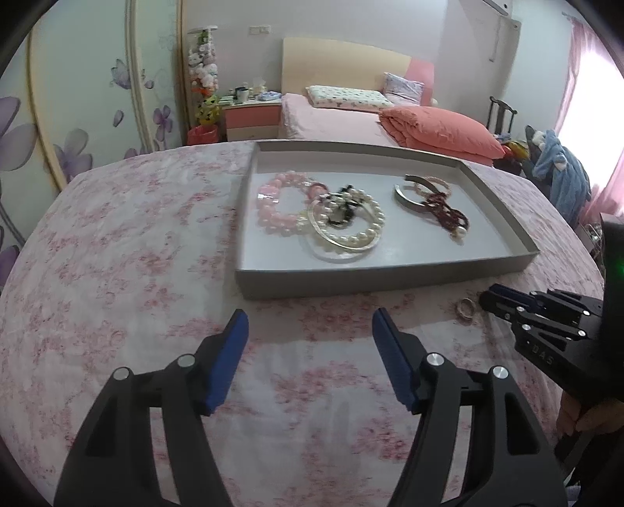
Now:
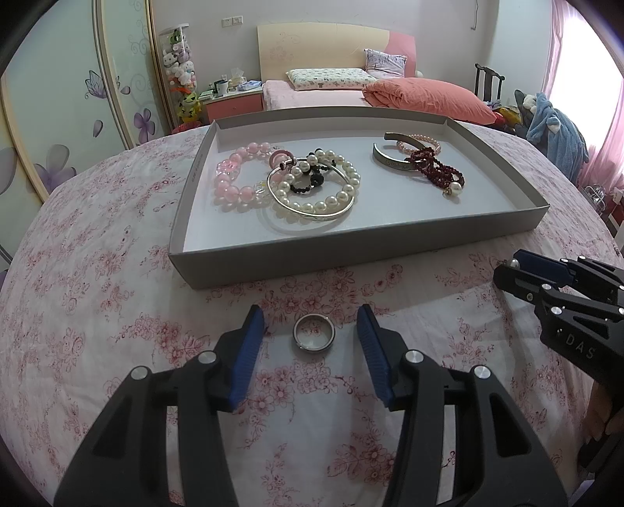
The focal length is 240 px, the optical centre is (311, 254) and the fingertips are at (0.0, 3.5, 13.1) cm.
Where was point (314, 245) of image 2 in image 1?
[350, 274]
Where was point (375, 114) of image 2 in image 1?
[397, 155]
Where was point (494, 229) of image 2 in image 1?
[489, 270]
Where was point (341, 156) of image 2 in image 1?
[370, 196]
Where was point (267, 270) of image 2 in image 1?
[311, 290]
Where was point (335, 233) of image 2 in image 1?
[367, 267]
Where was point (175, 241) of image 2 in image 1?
[239, 259]
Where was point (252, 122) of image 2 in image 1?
[288, 149]
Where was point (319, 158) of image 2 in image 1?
[352, 196]
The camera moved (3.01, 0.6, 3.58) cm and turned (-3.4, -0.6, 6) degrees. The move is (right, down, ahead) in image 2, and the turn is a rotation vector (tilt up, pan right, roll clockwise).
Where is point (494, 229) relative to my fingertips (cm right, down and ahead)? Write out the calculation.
Match in image 1: (489, 270)
Lens distortion: too large to triangulate
Depth by eye: about 15.0 cm
Right of the camera: about 14.6 cm
Down from the camera: about -2.0 cm
Offset = (right, down, depth) - fingertips = (14.6, -2.0, 15.0) - (0.0, 3.5, 13.1) = (14.6, -5.5, 1.9) cm
Would closing now pinch that exact spot? no
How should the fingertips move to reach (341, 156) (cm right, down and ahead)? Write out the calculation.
Match in image 1: (370, 196)
Lens distortion: small
Without the rotation = (370, 196) rotated by (3.4, 0.6, -6) degrees = (366, 174)
Disparity in x = 366 - 341 = 25 px
Pixels from centre = 366 - 311 = 55 px
Depth = (focal length * move right - pixels from centre * move ahead) / disparity = (240 * 3.01 - 55 * 3.58) / 25 = (722.4 - 196.9) / 25 = 525.5 / 25 = 21.0 cm
Right of the camera: about 2.9 cm
Down from the camera: about -9.1 cm
Offset = (right, down, depth) - fingertips = (2.9, -9.1, 21.0) - (0.0, 3.5, 13.1) = (2.9, -12.6, 7.9) cm
Would closing now pinch that exact spot? no
